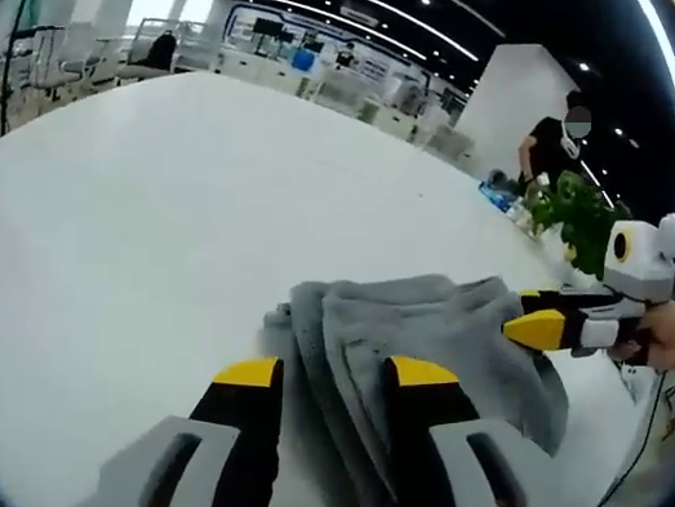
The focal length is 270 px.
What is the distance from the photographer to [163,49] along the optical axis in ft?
4.971

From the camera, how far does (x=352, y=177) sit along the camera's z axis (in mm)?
416

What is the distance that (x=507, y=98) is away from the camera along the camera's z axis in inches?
100.03

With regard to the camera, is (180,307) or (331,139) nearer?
(180,307)

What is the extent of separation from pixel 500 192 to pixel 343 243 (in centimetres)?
86.1

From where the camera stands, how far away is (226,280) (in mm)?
171

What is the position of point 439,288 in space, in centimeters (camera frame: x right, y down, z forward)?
(8.1, 2.9, 20.8)

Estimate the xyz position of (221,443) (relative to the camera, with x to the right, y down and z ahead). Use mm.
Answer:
(-29, 48, 52)

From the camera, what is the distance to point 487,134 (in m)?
2.762

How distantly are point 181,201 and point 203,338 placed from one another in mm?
132

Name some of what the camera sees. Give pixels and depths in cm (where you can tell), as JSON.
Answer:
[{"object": "grey towel", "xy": [426, 347]}, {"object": "white table", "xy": [124, 245], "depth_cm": 14.7}]

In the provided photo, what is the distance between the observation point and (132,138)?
24.5cm

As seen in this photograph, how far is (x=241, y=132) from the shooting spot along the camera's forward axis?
0.386m

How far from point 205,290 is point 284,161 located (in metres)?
0.252

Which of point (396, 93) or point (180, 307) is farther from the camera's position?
point (396, 93)

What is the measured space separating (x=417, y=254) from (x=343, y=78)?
8.464ft

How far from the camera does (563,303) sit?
0.609 ft
